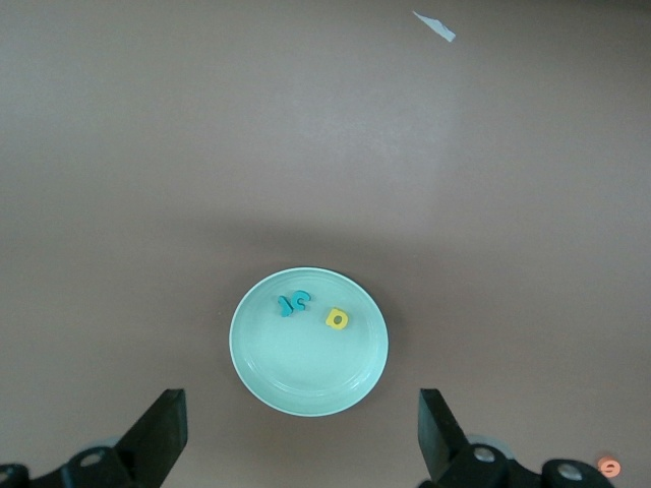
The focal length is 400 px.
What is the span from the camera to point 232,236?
494 mm

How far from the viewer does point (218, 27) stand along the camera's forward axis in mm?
450

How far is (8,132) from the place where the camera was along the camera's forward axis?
480 millimetres

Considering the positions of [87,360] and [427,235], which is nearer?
[427,235]

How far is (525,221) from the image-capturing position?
0.477 metres

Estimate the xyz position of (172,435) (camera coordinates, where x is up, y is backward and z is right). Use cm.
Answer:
(-6.5, -13.6, -5.4)

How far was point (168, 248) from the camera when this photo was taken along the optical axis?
50.0 centimetres

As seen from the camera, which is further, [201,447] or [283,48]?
[201,447]

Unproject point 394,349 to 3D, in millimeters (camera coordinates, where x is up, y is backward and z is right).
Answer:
(-131, -513, 85)

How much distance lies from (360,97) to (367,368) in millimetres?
334

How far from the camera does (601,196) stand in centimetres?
46.8

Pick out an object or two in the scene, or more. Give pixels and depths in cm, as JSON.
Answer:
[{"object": "green plate", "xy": [305, 371], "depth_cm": 51.8}]

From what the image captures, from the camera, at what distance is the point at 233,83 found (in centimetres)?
46.0

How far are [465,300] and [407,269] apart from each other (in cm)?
8.4

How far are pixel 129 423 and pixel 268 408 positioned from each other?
19.8 cm

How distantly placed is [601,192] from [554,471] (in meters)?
0.475

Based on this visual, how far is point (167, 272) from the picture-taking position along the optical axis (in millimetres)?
506

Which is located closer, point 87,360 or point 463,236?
point 463,236
